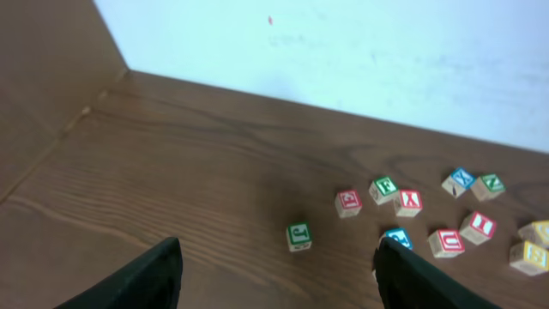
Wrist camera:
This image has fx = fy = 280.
narrower than 2.1 cm, the pale block at (347, 200)? Return a boolean. -> false
Find the distance between the pale block at (347, 200) and the cube at (444, 239). -> Just about 14.1 cm.
